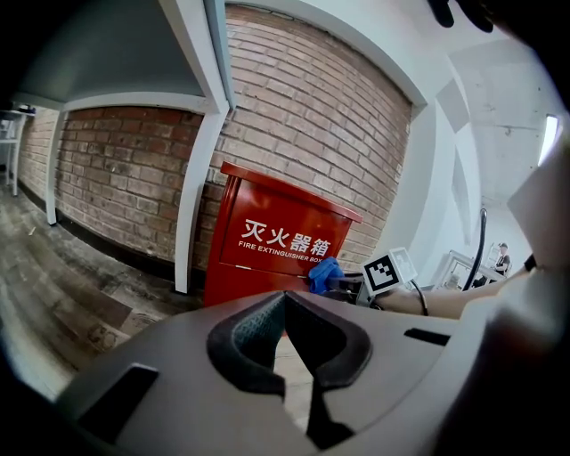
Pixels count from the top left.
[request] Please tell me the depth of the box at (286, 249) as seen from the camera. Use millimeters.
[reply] roughly 317 mm
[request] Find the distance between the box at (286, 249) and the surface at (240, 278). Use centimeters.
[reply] roughly 13.5 cm
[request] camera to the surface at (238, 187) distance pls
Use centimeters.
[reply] roughly 25.3 cm
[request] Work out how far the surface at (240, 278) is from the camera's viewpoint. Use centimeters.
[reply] roughly 31.4 cm
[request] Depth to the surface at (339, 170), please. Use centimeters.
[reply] roughly 54.2 cm
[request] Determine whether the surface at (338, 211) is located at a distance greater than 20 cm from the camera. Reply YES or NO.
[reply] YES
